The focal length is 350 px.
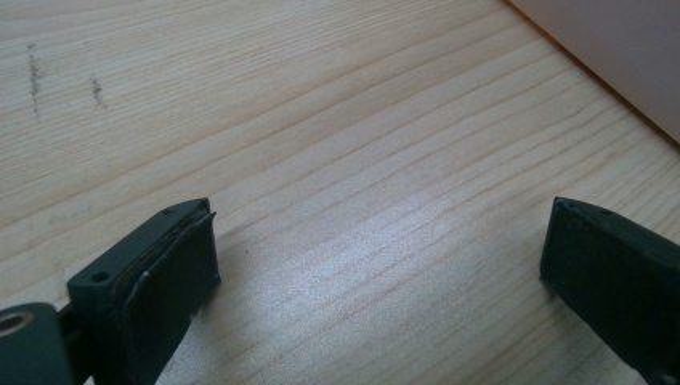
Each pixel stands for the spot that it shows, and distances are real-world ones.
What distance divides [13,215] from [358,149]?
11.2 centimetres

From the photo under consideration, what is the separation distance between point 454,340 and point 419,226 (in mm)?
33

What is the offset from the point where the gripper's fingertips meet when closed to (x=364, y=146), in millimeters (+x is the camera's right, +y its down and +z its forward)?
(-1, -23, 7)

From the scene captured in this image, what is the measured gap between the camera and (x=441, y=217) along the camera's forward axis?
110 mm

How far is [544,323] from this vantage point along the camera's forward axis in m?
0.096

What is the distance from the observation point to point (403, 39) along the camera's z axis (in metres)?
0.143

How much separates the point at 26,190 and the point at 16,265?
26 millimetres

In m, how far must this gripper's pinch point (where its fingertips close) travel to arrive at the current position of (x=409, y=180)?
0.018

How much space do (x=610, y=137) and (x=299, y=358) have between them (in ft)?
0.421

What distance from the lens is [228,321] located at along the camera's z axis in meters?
0.096

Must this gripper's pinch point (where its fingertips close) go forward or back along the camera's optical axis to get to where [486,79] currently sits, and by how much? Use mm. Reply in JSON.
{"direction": "forward", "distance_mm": 21}

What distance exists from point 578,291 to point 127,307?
0.300 ft

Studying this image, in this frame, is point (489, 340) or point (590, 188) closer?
point (489, 340)

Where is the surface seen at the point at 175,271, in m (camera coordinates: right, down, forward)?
(-0.033, 0.016, 0.069)

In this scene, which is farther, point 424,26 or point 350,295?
point 424,26

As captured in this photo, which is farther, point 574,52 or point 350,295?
point 574,52

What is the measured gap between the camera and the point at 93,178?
115 millimetres

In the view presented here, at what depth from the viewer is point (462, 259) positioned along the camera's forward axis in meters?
0.104

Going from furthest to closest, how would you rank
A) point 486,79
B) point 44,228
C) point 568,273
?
point 486,79, point 44,228, point 568,273

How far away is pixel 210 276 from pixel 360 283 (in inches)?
1.61

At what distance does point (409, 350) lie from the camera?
93 mm

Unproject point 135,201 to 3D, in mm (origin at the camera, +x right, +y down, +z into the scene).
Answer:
(-66, 3, 111)

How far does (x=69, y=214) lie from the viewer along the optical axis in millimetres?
109

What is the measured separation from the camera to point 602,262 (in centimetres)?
7.2

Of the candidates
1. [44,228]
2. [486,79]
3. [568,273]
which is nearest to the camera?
[568,273]

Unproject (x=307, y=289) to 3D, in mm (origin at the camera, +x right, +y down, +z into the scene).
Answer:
(-10, 28, 100)

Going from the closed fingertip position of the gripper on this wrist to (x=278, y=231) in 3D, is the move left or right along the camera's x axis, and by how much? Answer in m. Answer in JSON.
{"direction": "left", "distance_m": 0.029}
